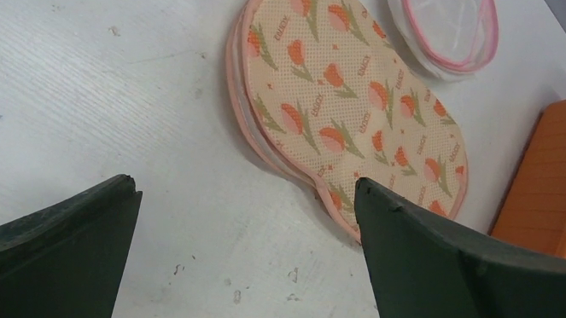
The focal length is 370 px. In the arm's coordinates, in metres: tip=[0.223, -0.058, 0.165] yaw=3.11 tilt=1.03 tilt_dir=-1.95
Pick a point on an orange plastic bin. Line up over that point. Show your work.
Orange plastic bin: at (544, 211)
Where the gripper would land: (152, 171)
Error right in the image ≈ 0.432 m
Error up in the image ≈ -0.048 m
Image right, in the arm's axes = (cos(yaw), sin(yaw)) = (cos(3.11), sin(3.11)) = (-1.000, 0.032)
Image up, in the arm's axes = (-sin(yaw), cos(yaw)) = (-0.032, -1.000)
Move = error right * image right + error up * image up = 0.432 * (-1.000, 0.032) + (-0.048) * (-0.032, -1.000) = (-0.430, 0.062) m
Target = tip + move = (0.223, -0.058) + (-0.430, 0.062) = (-0.207, 0.004) m
Length of the move = sqrt((-0.430)^2 + 0.062^2) = 0.434 m
Lined up to begin with (within 0.02 m)? 0.434 >= 0.02, so no
